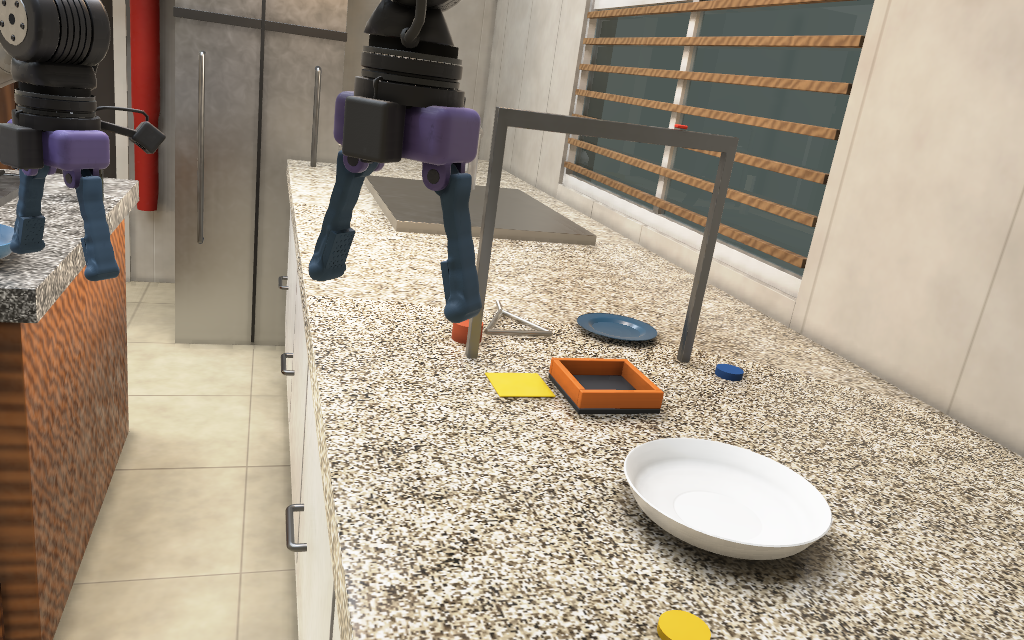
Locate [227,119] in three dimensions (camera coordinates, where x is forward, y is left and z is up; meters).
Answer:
(3.406, 1.275, 0.899)

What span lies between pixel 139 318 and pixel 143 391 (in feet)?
3.002

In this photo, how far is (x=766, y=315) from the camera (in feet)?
6.588

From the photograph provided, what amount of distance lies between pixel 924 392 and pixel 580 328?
706 mm

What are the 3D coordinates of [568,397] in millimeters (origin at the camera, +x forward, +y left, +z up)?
(1276, -95, -130)

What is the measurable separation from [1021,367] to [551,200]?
229.9 cm

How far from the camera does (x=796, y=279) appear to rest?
6.342 feet

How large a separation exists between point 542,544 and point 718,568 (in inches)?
8.12

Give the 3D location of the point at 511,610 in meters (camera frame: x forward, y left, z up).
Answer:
(0.764, 0.001, -0.292)

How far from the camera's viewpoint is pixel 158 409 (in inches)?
118.56

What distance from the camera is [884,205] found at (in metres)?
1.641

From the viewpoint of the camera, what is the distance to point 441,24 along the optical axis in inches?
17.68

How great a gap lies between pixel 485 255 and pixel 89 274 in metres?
0.739

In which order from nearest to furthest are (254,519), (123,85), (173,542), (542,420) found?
(542,420) < (173,542) < (254,519) < (123,85)

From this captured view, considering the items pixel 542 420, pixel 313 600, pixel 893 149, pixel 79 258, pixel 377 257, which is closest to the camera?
pixel 542 420

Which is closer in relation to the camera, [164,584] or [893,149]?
[893,149]

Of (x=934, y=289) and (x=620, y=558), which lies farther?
(x=934, y=289)

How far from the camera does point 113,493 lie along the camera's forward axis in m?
2.438

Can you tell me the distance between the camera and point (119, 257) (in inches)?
98.74

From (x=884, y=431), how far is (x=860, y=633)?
2.080ft

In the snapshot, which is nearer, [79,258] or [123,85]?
[79,258]

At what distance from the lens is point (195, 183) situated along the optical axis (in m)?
3.455

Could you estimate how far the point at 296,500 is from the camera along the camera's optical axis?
2178 millimetres
